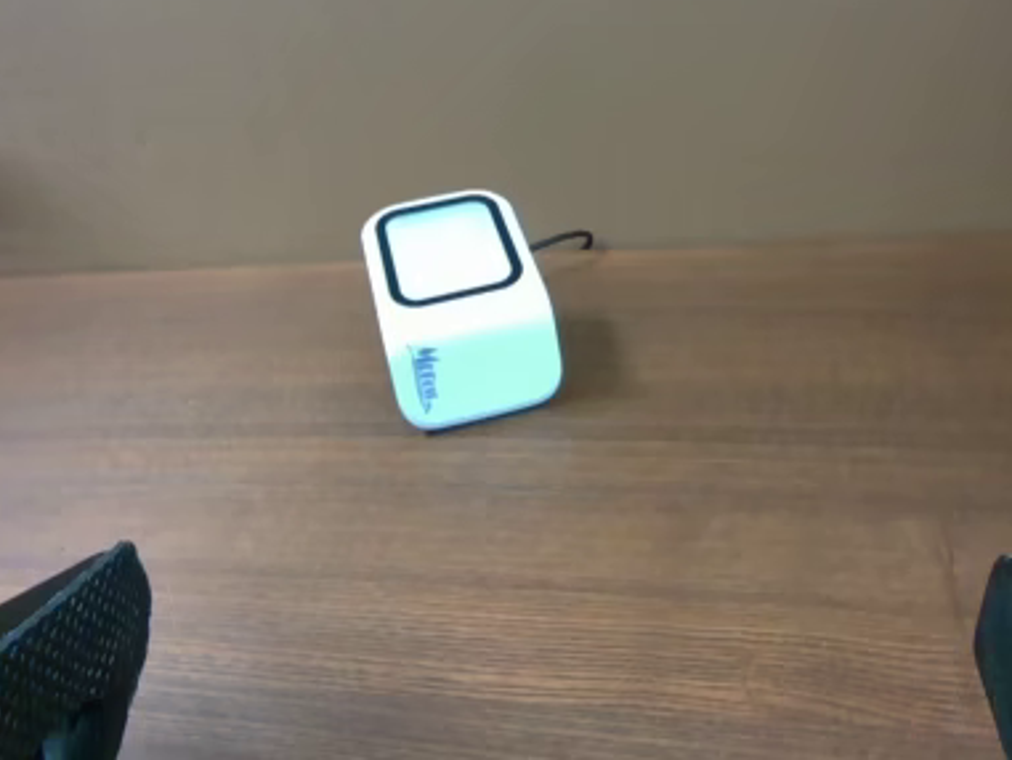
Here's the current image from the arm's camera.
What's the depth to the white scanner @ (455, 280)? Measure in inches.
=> 18.1
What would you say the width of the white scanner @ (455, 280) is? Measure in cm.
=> 8.6
